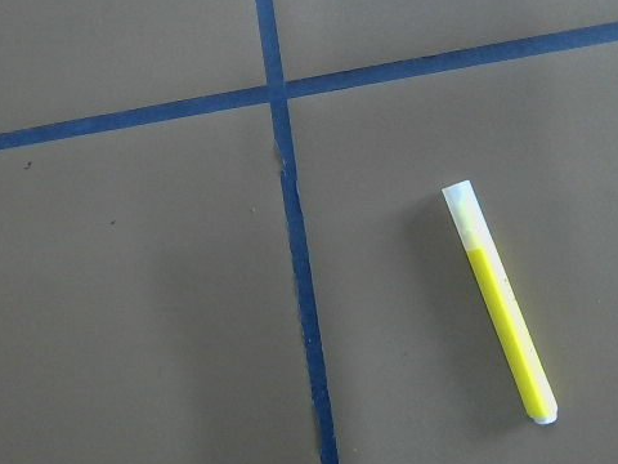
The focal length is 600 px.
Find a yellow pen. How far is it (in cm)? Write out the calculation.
Location: (506, 316)
Edge pixels: (454, 184), (547, 423)
Size in the image = sqrt((547 - 454)^2 + (423 - 184)^2) = 256 px
Actual size ≈ 13.4 cm
Distance from the camera = focal length * actual size / size in the image = 600 * 13.4 / 256 = 31.4 cm
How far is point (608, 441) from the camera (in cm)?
31.6
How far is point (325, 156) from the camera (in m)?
0.341
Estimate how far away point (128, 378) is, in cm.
35.3
